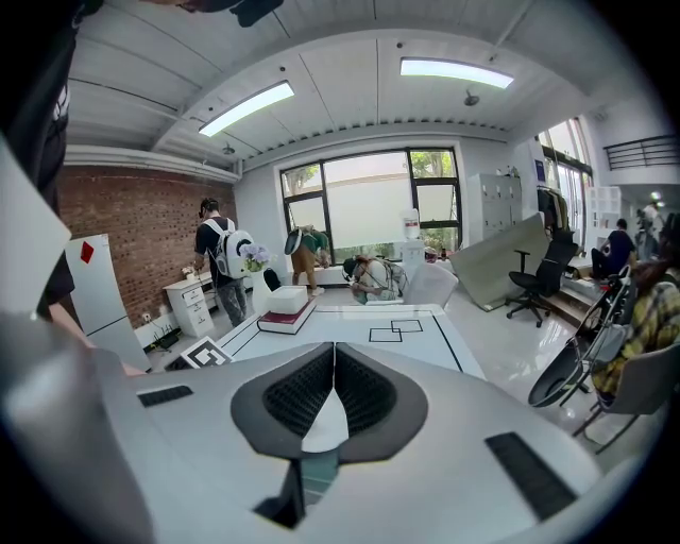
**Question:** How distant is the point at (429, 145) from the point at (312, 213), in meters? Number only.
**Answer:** 2.66

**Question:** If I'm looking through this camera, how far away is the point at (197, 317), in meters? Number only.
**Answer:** 1.74

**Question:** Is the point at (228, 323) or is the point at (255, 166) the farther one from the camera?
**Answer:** point at (255, 166)

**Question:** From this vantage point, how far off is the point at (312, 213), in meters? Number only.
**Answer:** 3.19

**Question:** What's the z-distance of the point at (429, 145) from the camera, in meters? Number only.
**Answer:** 2.31

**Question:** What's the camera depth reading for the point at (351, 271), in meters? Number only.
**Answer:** 1.73

